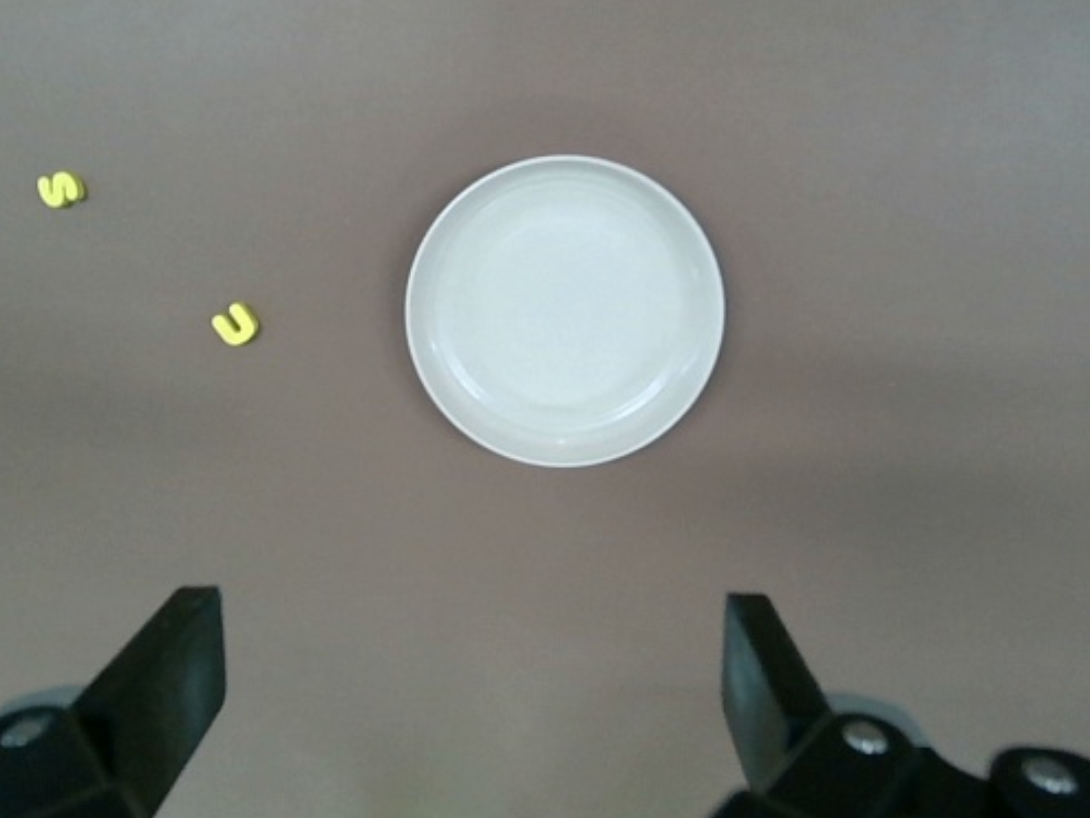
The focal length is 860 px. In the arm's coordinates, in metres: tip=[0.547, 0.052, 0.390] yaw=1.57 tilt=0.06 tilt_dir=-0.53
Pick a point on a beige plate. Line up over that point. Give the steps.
Beige plate: at (565, 311)
Spot straight below the gripper: (533, 291)
Error right in the picture ≈ 0.021 m
Error up in the picture ≈ -0.014 m
Picture right, in the arm's axes = (cos(yaw), sin(yaw)) = (cos(1.57), sin(1.57)) = (0.001, 1.000)
Picture up, in the arm's axes = (-sin(yaw), cos(yaw)) = (-1.000, 0.001)
Move = error right × picture right + error up × picture up = 0.021 × (0.001, 1.000) + (-0.014) × (-1.000, 0.001) = (0.014, 0.021) m
New position = tip + move = (0.547, 0.052) + (0.014, 0.021) = (0.561, 0.073) m
Distance to move = √(0.014² + 0.021²) = 0.025 m
Lined up before moving (within 0.02 m)? 0.025 ≥ 0.02, so no
